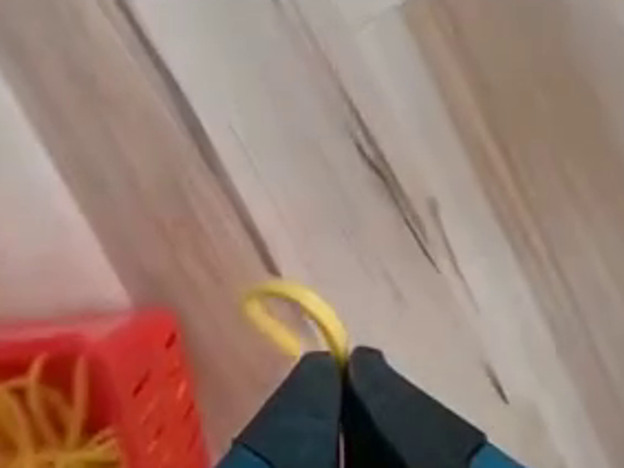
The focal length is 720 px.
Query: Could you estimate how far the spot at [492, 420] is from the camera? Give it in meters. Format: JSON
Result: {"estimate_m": 0.186}
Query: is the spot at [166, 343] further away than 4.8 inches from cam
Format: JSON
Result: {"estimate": true}
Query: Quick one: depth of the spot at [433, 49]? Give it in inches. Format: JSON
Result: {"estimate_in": 6.5}
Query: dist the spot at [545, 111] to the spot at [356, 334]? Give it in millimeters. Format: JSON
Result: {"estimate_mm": 71}
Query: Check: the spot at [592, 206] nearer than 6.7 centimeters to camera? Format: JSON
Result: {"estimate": false}
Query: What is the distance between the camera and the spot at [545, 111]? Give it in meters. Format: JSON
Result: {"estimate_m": 0.164}
